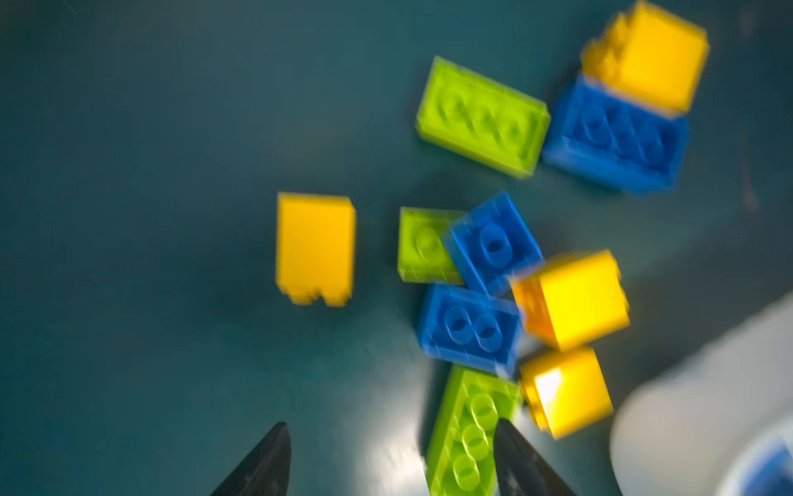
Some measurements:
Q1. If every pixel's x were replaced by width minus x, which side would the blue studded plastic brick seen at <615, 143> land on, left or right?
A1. left

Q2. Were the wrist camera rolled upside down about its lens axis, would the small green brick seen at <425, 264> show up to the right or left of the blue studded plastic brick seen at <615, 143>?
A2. right

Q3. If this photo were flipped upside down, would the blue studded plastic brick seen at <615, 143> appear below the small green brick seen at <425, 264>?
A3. yes

